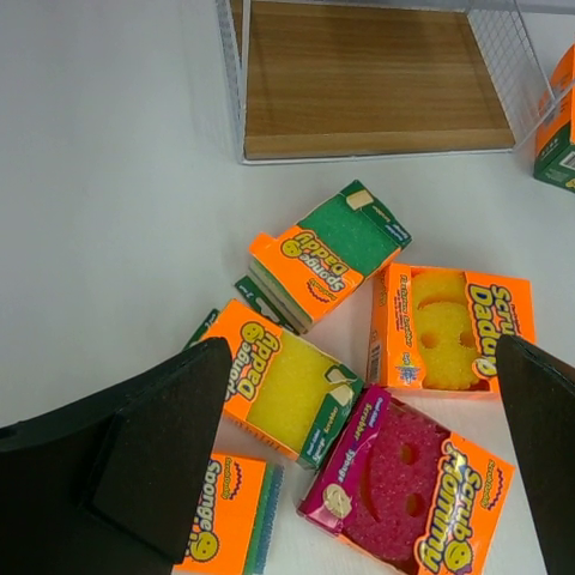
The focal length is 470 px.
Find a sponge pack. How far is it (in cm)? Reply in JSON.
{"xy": [406, 491], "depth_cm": 33.3}
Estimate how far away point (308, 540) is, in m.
0.342
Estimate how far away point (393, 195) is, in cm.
46.3
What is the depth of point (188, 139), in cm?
42.9
